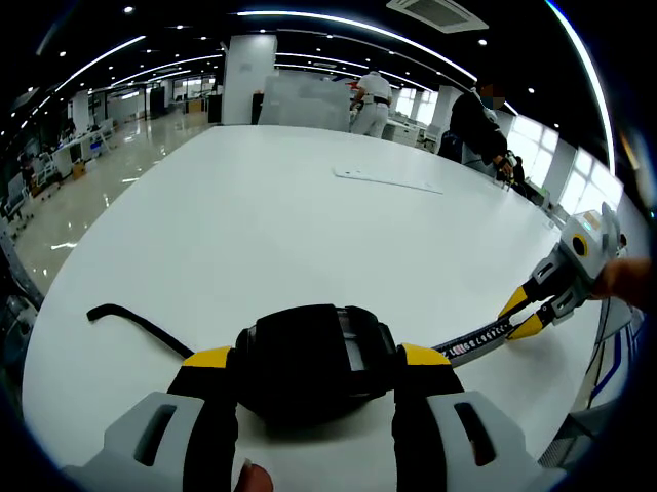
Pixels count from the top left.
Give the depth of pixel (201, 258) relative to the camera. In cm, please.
roughly 20.6 centimetres

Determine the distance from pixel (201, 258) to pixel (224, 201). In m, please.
roughly 0.126 metres

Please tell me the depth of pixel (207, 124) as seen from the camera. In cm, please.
roughly 379.5 centimetres

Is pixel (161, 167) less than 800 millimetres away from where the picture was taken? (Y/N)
Y

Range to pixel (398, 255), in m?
roughly 0.265 metres

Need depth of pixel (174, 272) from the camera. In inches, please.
roughly 7.3 inches

